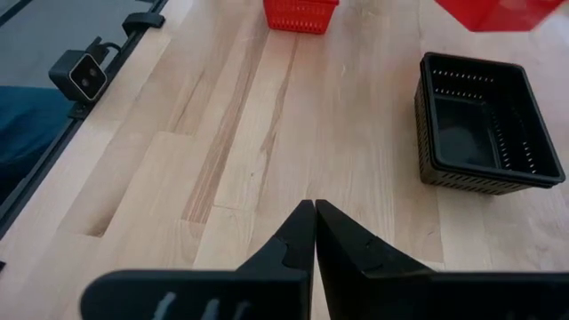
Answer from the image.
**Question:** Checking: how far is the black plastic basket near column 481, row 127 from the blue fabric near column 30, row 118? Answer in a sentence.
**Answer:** Going straight from the black plastic basket near column 481, row 127 to the blue fabric near column 30, row 118 covers 86.5cm.

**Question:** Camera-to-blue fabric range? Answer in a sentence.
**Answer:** Relative to the camera, the blue fabric sits at a depth of 64.1cm.

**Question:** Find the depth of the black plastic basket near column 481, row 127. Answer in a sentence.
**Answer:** The black plastic basket near column 481, row 127 sits 34.8cm from the camera.

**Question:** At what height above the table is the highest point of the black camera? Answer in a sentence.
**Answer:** Measured up from the table, the highest point of the black camera is at 5.1cm.

